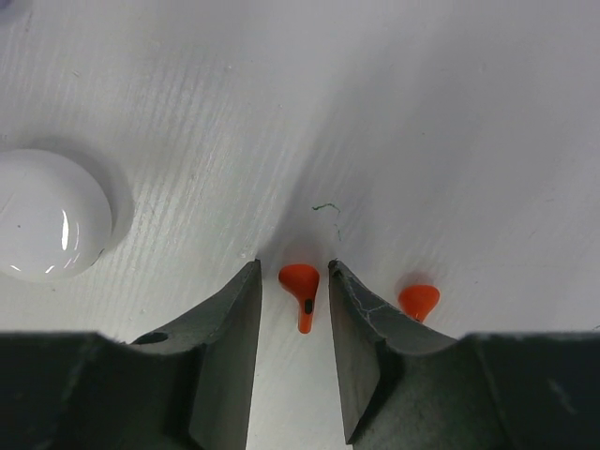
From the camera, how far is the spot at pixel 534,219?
14.7 cm
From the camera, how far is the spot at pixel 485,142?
13.8 cm
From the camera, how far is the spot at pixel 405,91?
13.2 cm
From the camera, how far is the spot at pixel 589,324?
16.2 cm
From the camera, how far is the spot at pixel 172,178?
14.0 cm
